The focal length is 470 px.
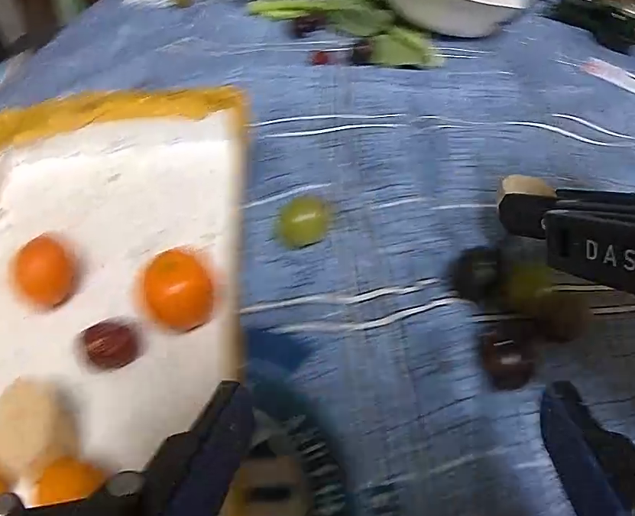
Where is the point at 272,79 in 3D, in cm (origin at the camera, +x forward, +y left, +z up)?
(33.9, 3.7, 13.4)

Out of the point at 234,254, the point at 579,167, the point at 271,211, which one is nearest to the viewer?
the point at 234,254

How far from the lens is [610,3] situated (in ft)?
1.363

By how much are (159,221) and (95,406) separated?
0.349 ft

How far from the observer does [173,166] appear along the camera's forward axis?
0.275 meters

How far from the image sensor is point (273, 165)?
0.273 metres

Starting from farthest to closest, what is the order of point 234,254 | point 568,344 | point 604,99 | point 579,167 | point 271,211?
point 604,99 → point 579,167 → point 271,211 → point 234,254 → point 568,344

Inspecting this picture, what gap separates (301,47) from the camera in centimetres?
39.3

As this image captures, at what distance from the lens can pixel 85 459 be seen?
160 millimetres

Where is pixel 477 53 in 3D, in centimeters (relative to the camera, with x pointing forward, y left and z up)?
(38.5, -14.2, 19.0)

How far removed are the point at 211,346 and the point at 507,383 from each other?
0.399 ft

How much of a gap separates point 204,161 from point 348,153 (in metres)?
0.088

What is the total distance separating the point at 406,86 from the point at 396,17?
149mm

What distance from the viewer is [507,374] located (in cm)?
16.5

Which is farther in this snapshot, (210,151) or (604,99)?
(604,99)

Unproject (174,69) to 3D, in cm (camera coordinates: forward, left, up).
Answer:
(36.3, 12.5, 15.6)

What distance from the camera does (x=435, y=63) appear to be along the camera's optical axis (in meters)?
0.365

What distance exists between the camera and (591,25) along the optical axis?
0.453 m

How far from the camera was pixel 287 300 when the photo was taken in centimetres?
21.0

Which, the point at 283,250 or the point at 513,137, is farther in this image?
the point at 513,137

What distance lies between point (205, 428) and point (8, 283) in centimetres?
19.5

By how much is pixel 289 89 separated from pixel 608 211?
260mm

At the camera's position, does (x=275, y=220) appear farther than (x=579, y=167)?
No
